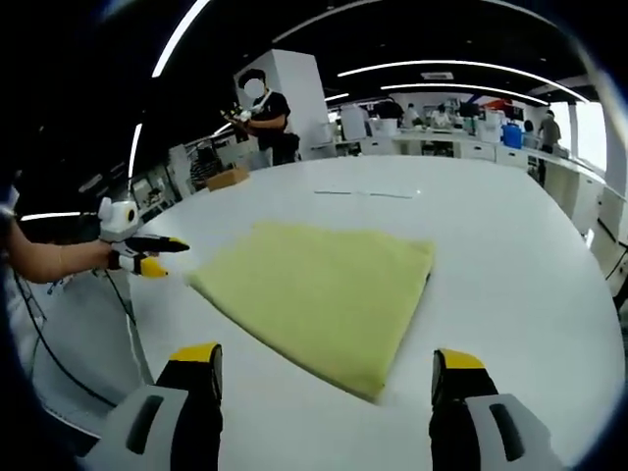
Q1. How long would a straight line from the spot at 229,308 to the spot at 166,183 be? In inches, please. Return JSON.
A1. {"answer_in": 218.9}

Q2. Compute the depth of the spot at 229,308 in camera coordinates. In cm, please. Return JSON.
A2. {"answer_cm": 25.3}

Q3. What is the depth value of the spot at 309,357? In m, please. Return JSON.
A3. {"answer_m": 0.177}

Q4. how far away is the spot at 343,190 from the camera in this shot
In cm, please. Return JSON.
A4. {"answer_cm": 56.7}

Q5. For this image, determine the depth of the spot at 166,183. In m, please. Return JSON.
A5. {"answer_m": 3.868}

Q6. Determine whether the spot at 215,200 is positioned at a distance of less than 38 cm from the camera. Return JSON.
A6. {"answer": false}

